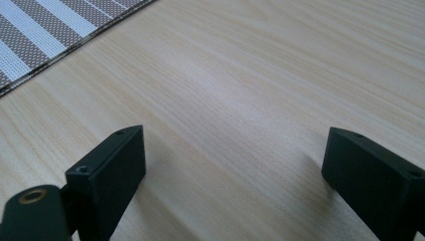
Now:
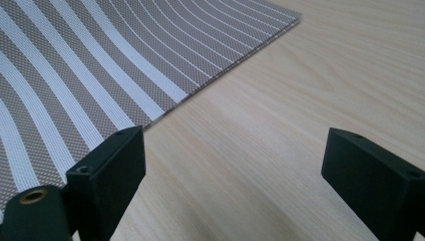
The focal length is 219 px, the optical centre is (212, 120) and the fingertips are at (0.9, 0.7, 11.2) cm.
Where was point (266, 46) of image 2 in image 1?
out of view
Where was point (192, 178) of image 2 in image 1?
[99, 118]
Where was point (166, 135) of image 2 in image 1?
[69, 74]
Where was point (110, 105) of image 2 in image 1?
out of view
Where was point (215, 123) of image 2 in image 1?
[130, 58]
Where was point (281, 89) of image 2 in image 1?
[209, 20]
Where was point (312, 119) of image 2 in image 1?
[240, 49]
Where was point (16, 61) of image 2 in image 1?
out of view
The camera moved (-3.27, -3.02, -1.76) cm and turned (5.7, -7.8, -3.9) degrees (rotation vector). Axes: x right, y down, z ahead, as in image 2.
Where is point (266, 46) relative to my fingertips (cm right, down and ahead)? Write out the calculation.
Match in image 1: out of view, so can't triangulate
Depth by eye ≈ 21.1 cm
Right of the camera = (x − centre x) × depth ÷ focal length = (266 − 212) × 21.1 ÷ 219 = 5.2 cm
Down from the camera = (y − centre y) × depth ÷ focal length = (46 − 120) × 21.1 ÷ 219 = -7.1 cm
From the fingertips = (right, down, depth) − fingertips = (5.2, -7.1, 21.1) − (0.9, 0.7, 11.2) = (4.3, -7.8, 9.9) cm
Is that point where the fingertips would close? no
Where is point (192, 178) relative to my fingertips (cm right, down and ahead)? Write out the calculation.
Match in image 1: (99, 118)
Lens distortion: small
Without the rotation = (99, 118) rotated by (-5.7, 7.8, 3.9) degrees = (134, 133)
Parallax in x = 134 − 192 = -58 px
Pixels from centre = 134 − 212 = -78 px
Depth = (focal length × move right − pixels from centre × move ahead) ÷ parallax = (219 × (-3.27) − (-78) × (-1.76)) ÷ (-58) = (-716.13 − 137.28) ÷ (-58) = -853.41 ÷ (-58) = 14.7 cm
Right of the camera = (x − centre x) × depth ÷ focal length = (192 − 212) × 14.7 ÷ 219 = -1.3 cm
Down from the camera = (y − centre y) × depth ÷ focal length = (178 − 120) × 14.7 ÷ 219 = 3.9 cm
From the fingertips = (right, down, depth) − fingertips = (-1.3, 3.9, 14.7) − (0.9, 0.7, 11.2) = (-2.2, 3.2, 3.5) cm
Is that point where the fingertips would close? no
